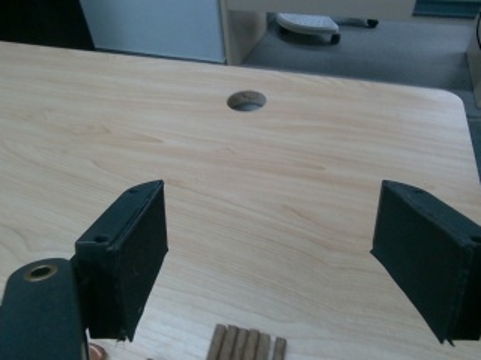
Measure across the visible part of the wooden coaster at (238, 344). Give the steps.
Physical span ≈ 4.7 cm
Edge pixels: (211, 342), (286, 342)
Span in pixels = 286 - 211 = 75 px
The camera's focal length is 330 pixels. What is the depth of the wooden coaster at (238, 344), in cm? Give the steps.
Distance from the camera = focal length · physical span / span in pixels = 330 · 4.7 / 75 = 20.7 cm
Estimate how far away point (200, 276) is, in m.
0.242
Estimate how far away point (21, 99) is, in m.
0.449
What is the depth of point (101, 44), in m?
1.822
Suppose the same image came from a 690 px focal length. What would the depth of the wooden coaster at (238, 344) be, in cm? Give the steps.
Distance from the camera = focal length · physical span / span in pixels = 690 · 4.7 / 75 = 43.2 cm
